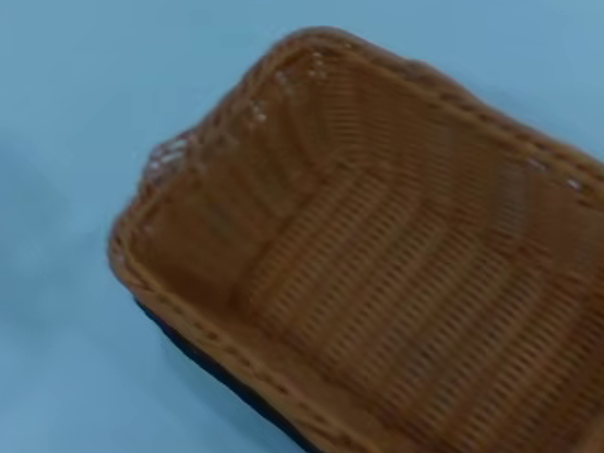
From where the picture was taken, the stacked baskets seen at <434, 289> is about 68.0 cm away.
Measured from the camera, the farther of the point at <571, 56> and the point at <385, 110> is the point at <571, 56>.
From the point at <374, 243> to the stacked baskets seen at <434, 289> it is 5.0 cm.
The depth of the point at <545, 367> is 64.1 cm.
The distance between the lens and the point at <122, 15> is 89.6 cm.
